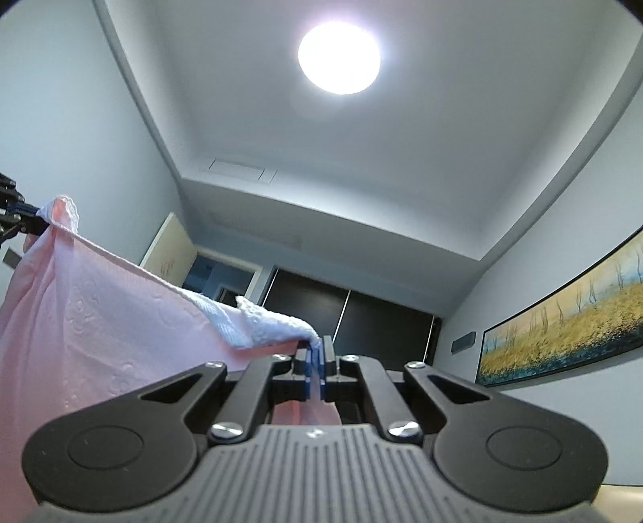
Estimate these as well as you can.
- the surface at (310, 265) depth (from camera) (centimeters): 313.2
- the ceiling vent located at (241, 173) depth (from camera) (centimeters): 250.8
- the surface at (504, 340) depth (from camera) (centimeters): 156.1
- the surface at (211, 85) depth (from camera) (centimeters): 185.3
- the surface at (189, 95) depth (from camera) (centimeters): 199.7
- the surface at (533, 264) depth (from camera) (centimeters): 144.6
